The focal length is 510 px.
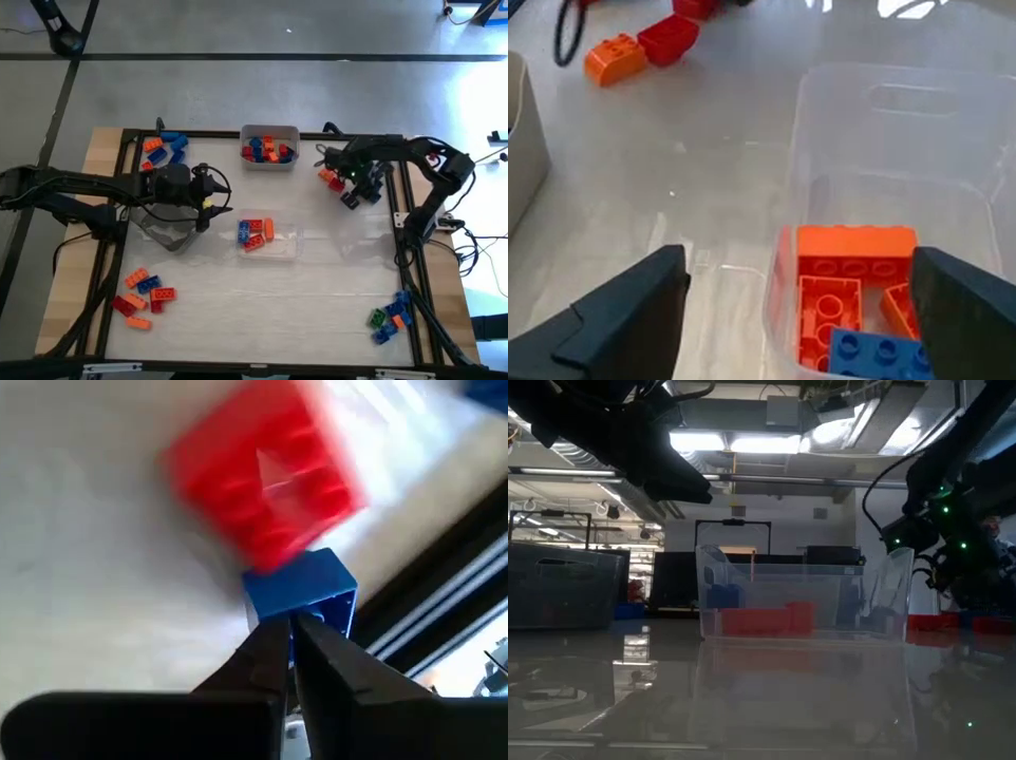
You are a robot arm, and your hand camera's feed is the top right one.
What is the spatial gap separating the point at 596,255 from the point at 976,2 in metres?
0.450

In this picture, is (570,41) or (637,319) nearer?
(637,319)

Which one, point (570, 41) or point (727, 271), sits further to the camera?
point (570, 41)

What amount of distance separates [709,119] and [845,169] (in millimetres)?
115

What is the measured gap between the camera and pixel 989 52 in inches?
18.25

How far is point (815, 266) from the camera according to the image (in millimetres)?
269

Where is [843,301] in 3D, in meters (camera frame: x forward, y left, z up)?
(0.263, -0.041, -0.057)

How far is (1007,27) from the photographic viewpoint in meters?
0.492

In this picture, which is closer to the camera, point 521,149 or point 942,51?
point 521,149

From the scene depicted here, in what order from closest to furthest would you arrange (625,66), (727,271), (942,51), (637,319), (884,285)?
1. (637,319)
2. (884,285)
3. (727,271)
4. (625,66)
5. (942,51)

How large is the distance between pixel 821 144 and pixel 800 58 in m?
0.136

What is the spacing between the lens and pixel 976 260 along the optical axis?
314mm

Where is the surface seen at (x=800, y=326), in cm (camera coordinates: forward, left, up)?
(26.1, -1.9, -6.9)

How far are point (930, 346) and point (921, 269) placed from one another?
15 millimetres

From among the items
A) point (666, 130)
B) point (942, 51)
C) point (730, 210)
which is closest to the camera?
point (730, 210)

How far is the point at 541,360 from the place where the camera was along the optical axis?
6.0 centimetres

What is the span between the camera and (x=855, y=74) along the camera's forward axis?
31.2cm

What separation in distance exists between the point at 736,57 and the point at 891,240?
0.257 meters

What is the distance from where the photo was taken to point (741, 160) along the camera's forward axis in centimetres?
37.0

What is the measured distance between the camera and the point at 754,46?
47.2 cm

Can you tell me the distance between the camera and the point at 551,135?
38.8cm

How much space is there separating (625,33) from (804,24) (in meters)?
0.175

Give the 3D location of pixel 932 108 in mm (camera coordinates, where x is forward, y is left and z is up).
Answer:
(322, -105, 51)
